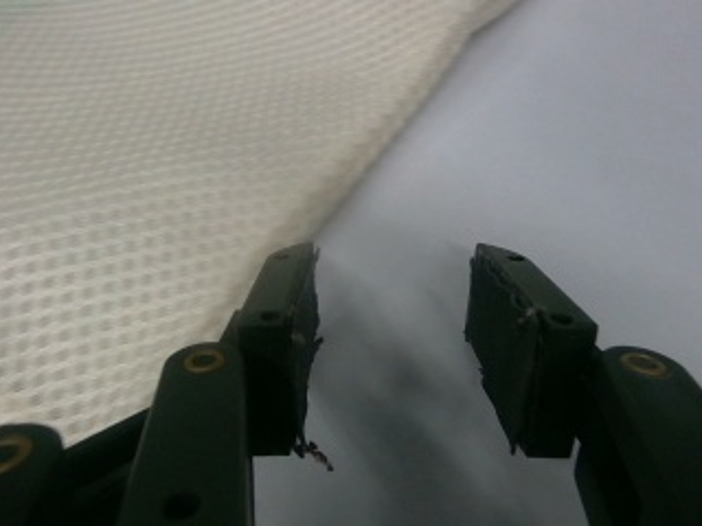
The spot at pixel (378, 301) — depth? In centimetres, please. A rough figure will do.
approx. 13 cm
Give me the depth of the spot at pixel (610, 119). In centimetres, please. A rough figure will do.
approx. 16 cm
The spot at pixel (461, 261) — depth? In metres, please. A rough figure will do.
approx. 0.13 m
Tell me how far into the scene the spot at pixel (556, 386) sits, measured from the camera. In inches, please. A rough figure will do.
approx. 3 in
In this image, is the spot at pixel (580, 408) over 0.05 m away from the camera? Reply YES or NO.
YES
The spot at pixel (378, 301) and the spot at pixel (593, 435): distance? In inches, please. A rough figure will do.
approx. 3 in
